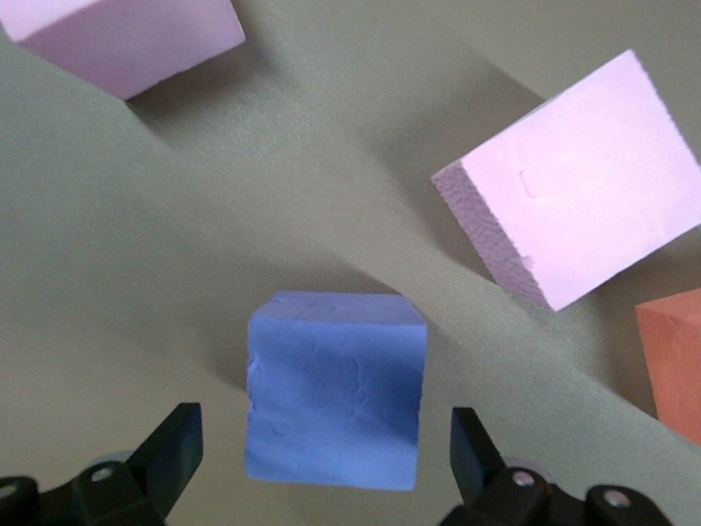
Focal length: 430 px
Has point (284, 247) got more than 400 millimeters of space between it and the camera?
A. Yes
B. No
B
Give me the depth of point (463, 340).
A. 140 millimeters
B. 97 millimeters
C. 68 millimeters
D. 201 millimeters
D
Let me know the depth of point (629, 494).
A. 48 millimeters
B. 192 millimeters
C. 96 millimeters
C
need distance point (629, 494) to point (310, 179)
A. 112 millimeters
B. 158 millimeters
B
